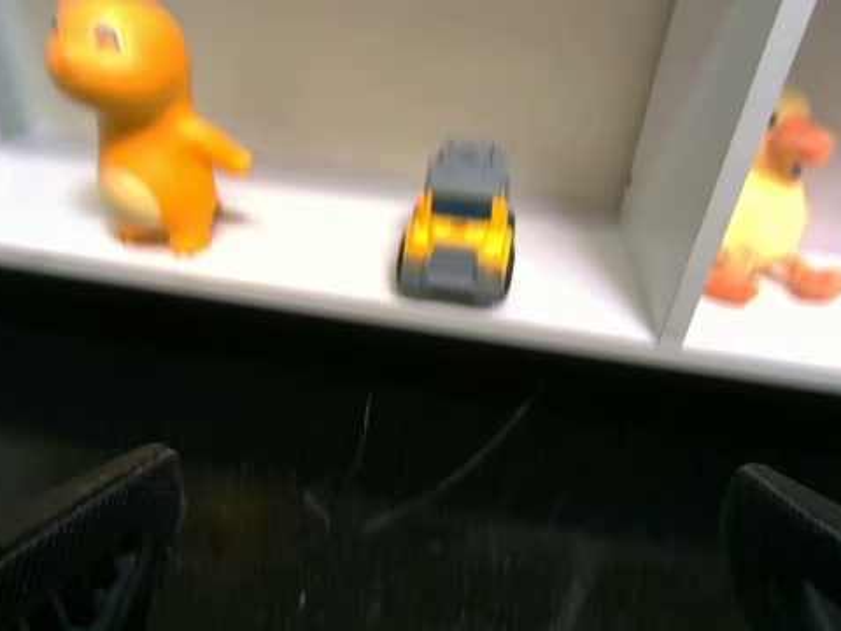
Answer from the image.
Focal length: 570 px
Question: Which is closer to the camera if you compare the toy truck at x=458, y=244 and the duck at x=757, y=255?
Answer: toy truck

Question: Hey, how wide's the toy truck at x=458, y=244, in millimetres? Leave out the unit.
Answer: 54

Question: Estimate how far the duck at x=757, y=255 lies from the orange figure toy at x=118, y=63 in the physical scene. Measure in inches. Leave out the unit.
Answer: 14.4

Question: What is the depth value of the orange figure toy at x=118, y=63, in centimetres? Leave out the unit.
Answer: 26.8

